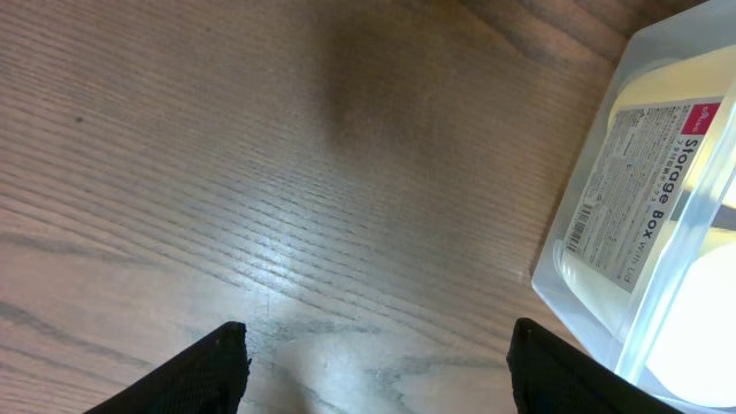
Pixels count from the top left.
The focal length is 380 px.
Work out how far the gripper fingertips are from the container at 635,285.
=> 11.5 cm.
